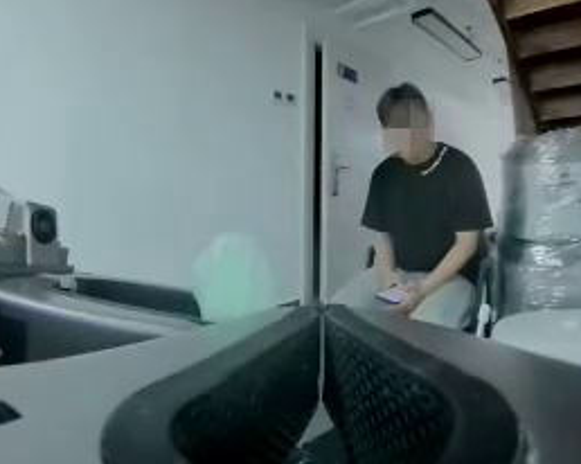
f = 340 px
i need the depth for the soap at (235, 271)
Maybe 0.12 meters.
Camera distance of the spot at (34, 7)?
It's 1.28 meters away.
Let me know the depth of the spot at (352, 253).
2.78 meters.
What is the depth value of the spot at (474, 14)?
Its depth is about 2.65 meters.
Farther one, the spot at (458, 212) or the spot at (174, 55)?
The spot at (174, 55), it's more distant.
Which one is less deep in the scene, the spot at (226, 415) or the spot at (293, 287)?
I'd say the spot at (226, 415).
